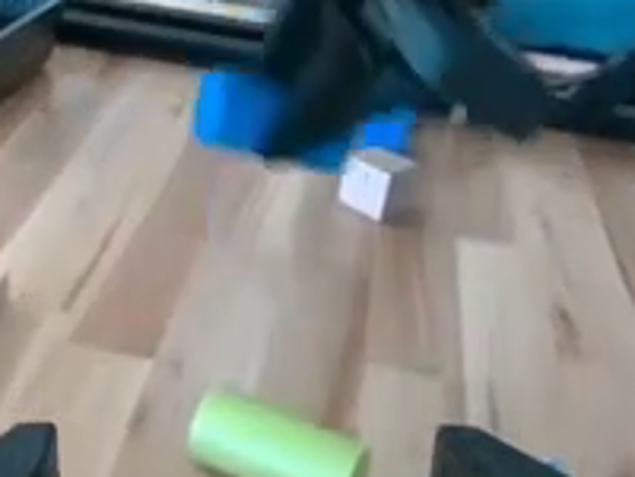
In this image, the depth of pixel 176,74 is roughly 0.75 m.
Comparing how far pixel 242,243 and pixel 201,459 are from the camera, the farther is pixel 242,243.
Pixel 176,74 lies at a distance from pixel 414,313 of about 0.32 m.
